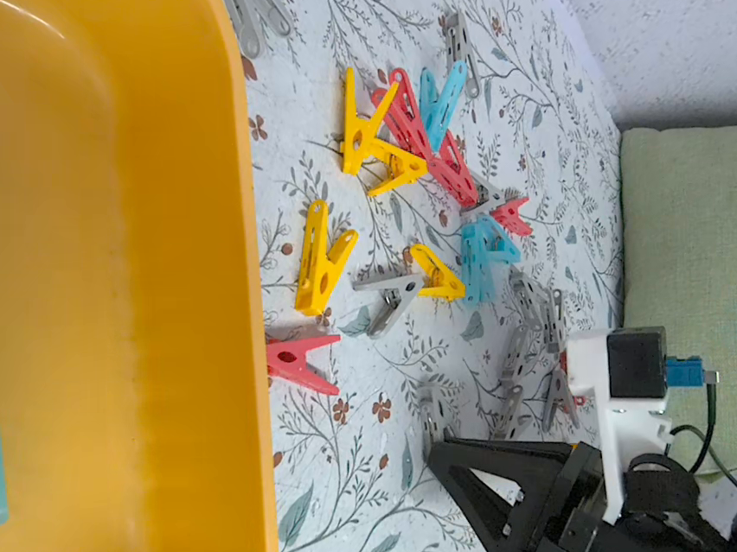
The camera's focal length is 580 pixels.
Question: How far are the spot at 555,436 and the spot at 95,75 from each other in metres? Round it.
Answer: 0.46 m

Question: How far are the spot at 735,548 and the spot at 133,244 from each other in metres? Round it.
Answer: 0.28 m

Question: How far are the spot at 602,427 and the spot at 341,153 from each other in metres? Round it.
Answer: 0.20 m

Question: Compute the depth of the spot at 602,427 in camera coordinates. (in metres) Round it.
Answer: 0.28 m

